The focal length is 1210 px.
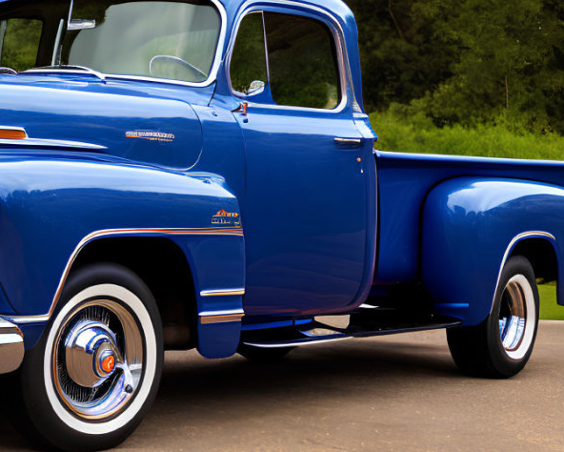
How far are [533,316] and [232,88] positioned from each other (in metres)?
3.25

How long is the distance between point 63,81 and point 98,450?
1.93m

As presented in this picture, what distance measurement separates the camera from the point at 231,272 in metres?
6.10

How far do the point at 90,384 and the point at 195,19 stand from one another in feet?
7.08

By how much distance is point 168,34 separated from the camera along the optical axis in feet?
21.5

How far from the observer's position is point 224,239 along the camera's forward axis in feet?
19.9

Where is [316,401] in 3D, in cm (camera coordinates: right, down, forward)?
(21, 105, 726)

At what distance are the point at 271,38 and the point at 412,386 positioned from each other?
252 centimetres

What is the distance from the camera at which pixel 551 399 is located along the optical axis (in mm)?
7500

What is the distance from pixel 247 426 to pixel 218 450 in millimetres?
632

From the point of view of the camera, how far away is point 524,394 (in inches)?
302

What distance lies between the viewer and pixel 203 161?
626cm

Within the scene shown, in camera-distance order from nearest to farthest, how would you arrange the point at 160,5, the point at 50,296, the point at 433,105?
1. the point at 50,296
2. the point at 160,5
3. the point at 433,105

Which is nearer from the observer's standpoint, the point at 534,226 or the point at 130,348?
the point at 130,348

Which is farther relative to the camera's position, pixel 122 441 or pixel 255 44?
pixel 255 44

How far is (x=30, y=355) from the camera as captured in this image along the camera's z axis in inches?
208

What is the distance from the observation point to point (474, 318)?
25.7 feet

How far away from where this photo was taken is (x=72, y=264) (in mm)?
5528

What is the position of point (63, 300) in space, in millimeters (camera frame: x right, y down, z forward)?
(-981, 335, 5433)

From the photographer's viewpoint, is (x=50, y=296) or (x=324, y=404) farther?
(x=324, y=404)

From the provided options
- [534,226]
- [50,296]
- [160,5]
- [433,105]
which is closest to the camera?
[50,296]

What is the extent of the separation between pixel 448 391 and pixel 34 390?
3.26 meters

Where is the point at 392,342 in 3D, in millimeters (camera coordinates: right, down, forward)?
(948, 997, 10339)
